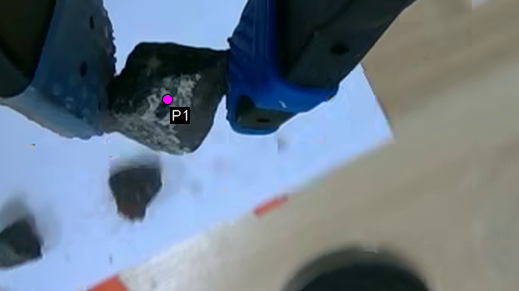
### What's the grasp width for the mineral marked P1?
2.4 cm.

